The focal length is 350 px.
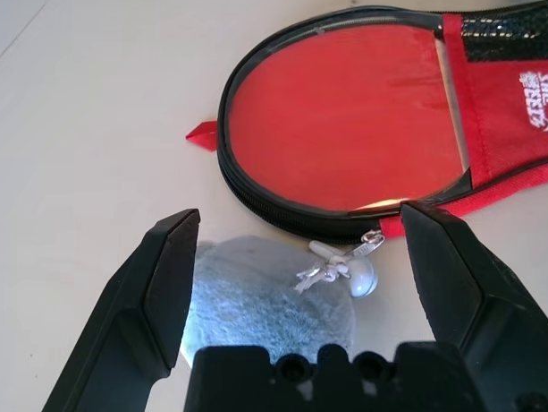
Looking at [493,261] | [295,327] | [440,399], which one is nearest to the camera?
[440,399]

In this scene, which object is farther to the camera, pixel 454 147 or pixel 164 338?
pixel 454 147

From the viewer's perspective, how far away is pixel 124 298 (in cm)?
7.8

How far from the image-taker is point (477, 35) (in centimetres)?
23.9

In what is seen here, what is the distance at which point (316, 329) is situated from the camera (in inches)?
5.77

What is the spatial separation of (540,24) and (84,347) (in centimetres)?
30.0

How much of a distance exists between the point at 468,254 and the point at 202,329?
4.46 inches

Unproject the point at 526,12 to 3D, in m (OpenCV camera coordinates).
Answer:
(0.165, -0.126, 0.228)

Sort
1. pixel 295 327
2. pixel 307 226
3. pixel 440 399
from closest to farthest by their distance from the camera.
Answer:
pixel 440 399
pixel 295 327
pixel 307 226

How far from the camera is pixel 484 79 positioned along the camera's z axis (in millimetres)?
223

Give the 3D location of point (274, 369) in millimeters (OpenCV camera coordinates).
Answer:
(0, 28, 60)

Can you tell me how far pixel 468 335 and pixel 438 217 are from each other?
3.4 centimetres

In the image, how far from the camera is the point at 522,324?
0.223ft

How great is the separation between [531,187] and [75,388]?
237mm

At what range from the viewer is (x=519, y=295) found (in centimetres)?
7.2

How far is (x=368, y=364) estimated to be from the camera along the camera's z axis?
62mm

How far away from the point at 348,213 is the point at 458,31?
0.517 ft

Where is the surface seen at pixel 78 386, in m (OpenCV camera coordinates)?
(-0.035, 0.032, 0.062)

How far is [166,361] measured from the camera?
8.8 centimetres

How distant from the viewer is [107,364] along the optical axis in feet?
0.229

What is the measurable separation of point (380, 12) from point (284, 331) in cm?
24.0

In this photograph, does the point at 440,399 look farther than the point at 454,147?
No

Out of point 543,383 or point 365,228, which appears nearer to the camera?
point 543,383
